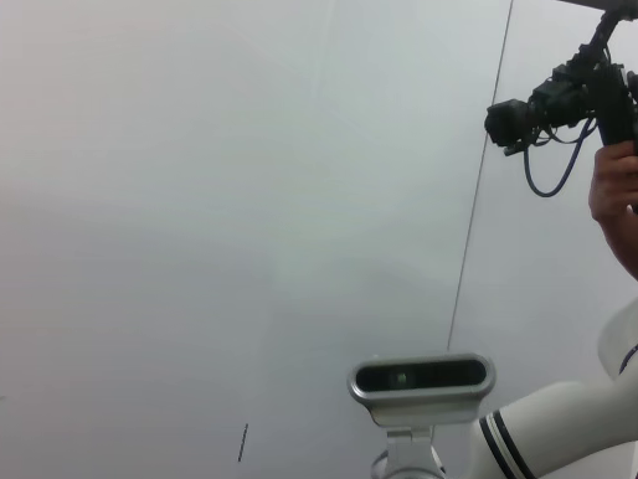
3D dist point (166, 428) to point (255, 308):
6.3 in
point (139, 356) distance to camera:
32.3 in
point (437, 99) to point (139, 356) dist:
18.4 in
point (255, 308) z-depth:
33.4 in
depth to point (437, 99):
36.7 in
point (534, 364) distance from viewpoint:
35.6 in
